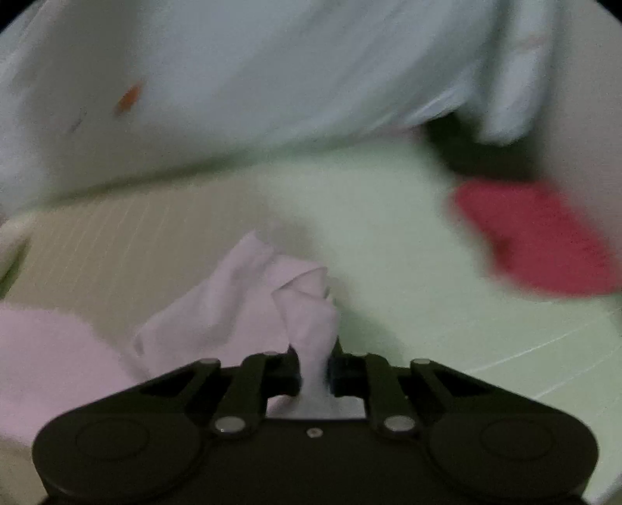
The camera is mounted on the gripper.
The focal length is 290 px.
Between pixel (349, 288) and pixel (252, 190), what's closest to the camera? pixel (349, 288)
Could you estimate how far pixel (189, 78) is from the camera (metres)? 0.300
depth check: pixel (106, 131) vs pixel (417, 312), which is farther pixel (106, 131)
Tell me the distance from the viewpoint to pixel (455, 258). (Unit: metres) 0.290
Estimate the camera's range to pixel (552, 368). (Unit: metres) 0.187
